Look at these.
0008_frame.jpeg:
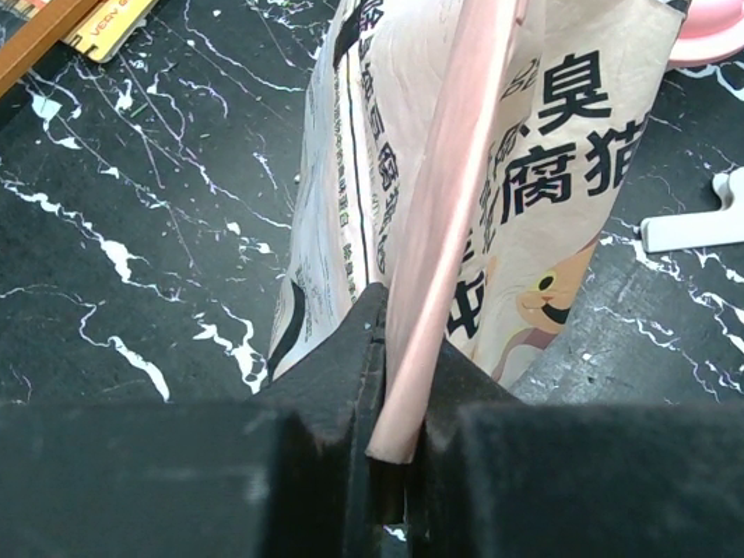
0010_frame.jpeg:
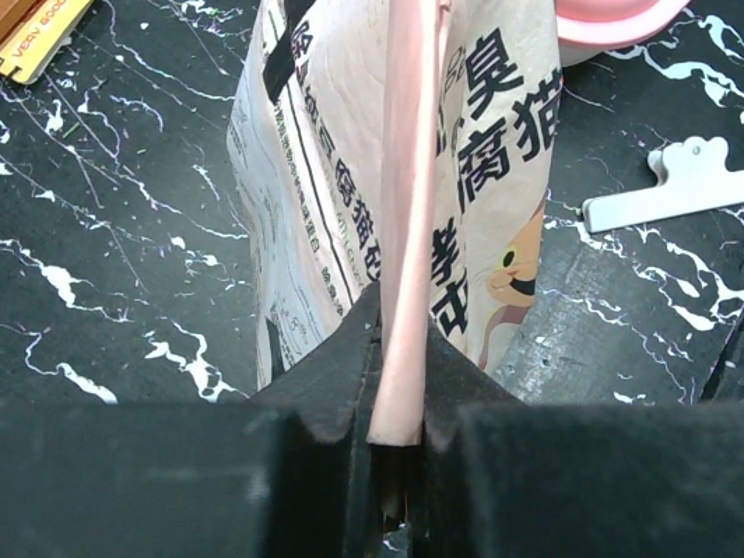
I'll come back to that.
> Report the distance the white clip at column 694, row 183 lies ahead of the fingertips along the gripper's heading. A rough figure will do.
approximately 18 centimeters
